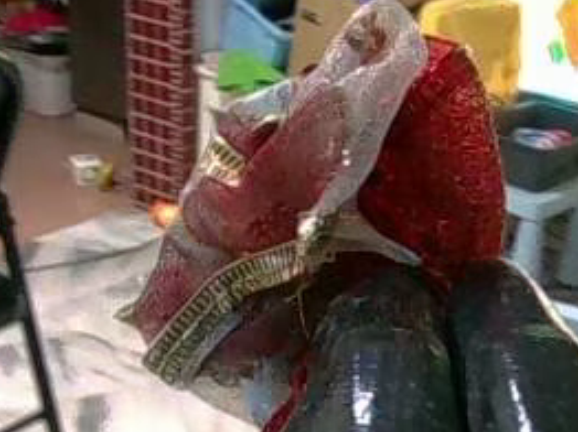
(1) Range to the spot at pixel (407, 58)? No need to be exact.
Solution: 9 centimetres
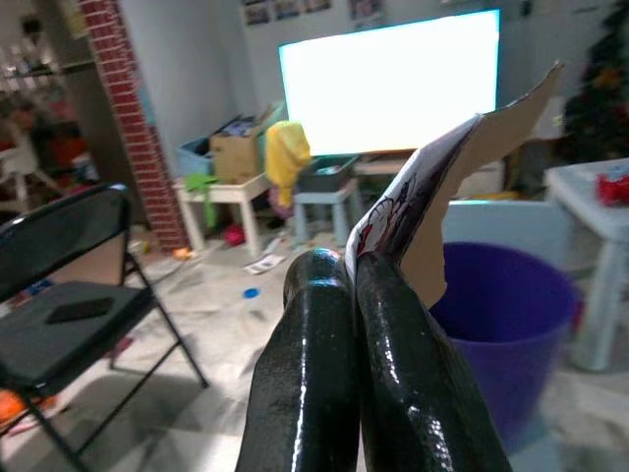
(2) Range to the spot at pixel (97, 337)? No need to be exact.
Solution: 99 centimetres
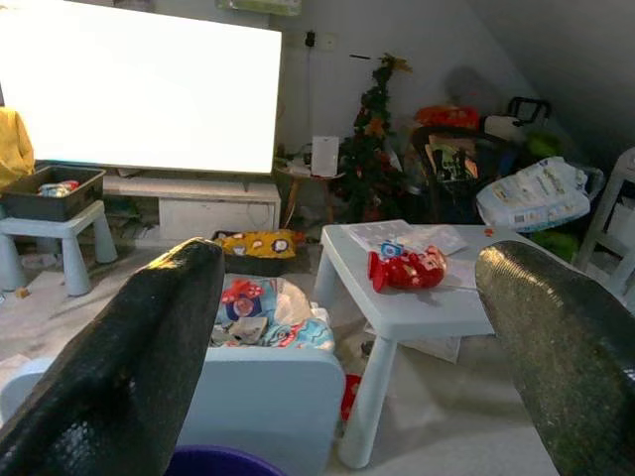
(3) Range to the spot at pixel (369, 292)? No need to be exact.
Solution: 96 centimetres
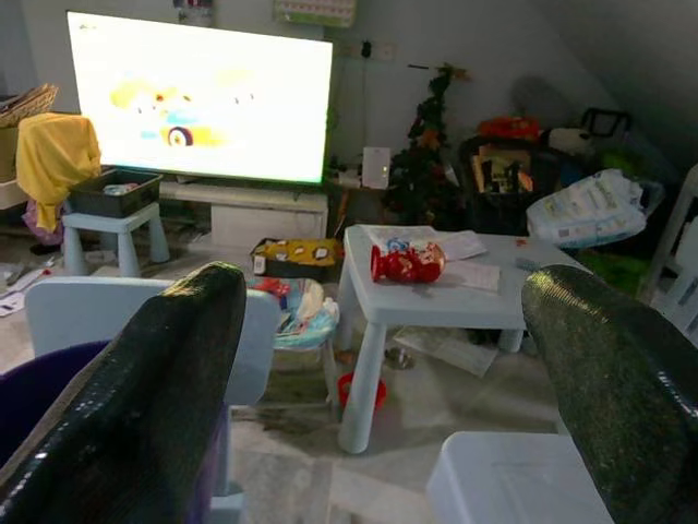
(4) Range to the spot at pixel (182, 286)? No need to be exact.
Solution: 8 centimetres
